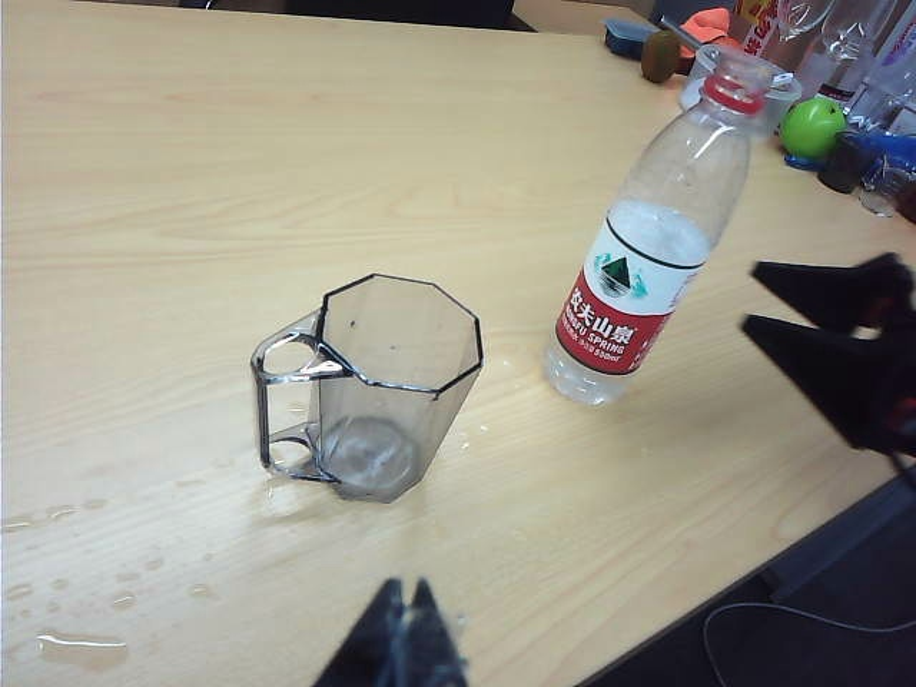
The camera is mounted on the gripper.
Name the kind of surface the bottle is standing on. It is standing on a light wood-grain tabletop.
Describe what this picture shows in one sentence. A clear grey-tinted cup with a handle and an open, partly filled water bottle stand on a wooden table with some spilled water, while dark gripper parts show at the edges and assorted items sit in the top right corner.
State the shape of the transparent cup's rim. Polygonal, with straight sides
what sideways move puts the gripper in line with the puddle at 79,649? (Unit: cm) Roughly 15.5 centimeters to the left for the puddle at 79,649.
